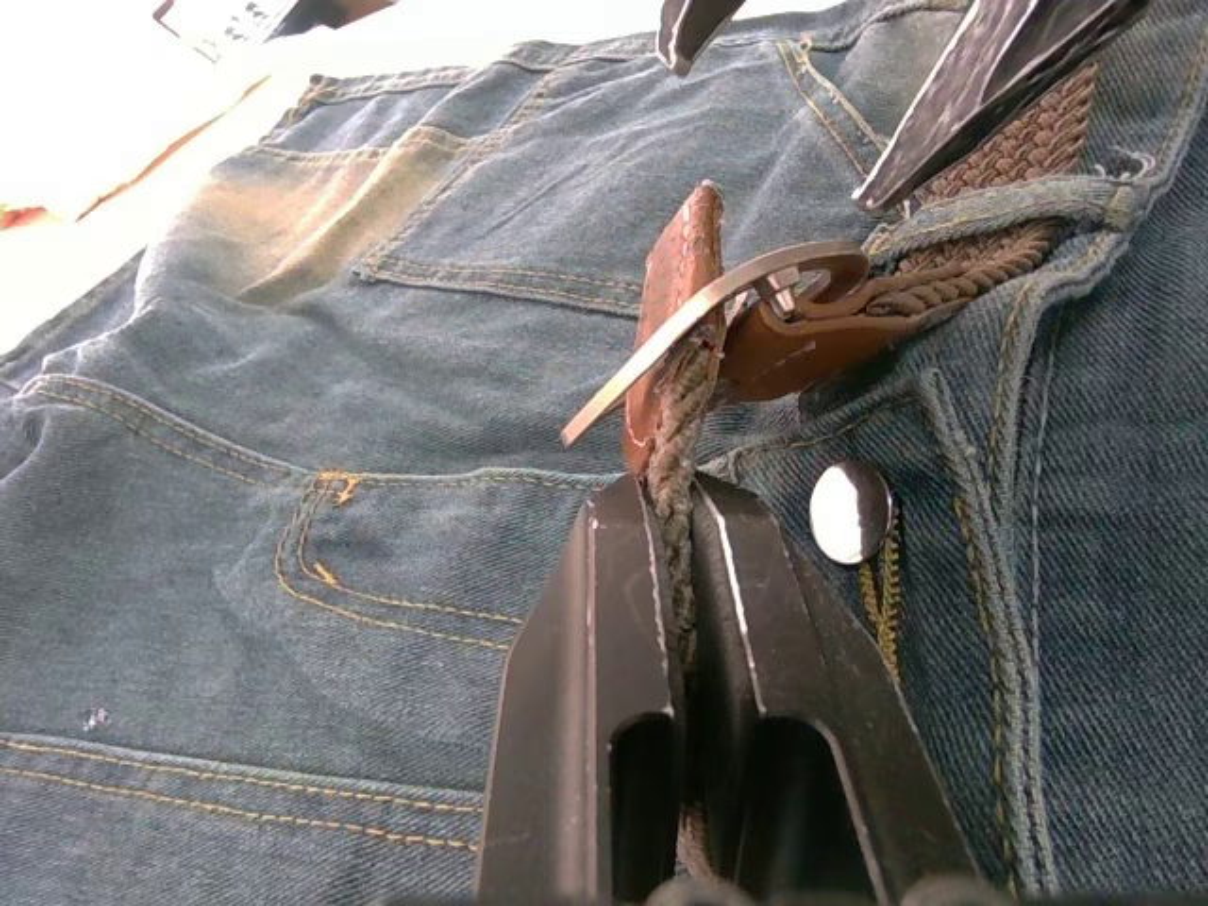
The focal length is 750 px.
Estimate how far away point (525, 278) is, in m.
0.230
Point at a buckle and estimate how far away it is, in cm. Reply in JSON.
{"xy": [703, 306], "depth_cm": 8.8}
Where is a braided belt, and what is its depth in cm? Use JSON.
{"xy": [1022, 151], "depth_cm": 15.0}
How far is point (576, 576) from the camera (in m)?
0.072
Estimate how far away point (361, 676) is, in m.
0.152
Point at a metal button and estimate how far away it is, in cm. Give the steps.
Location: (850, 508)
Edge pixels: (824, 554), (875, 470)
Size in the image = √((875 − 824)² + (554 − 470)²) = 98 px
Physical size ≈ 1.5 cm
Depth = focal length × physical size ÷ size in the image = 750 × 1.5 ÷ 98 = 11.5 cm
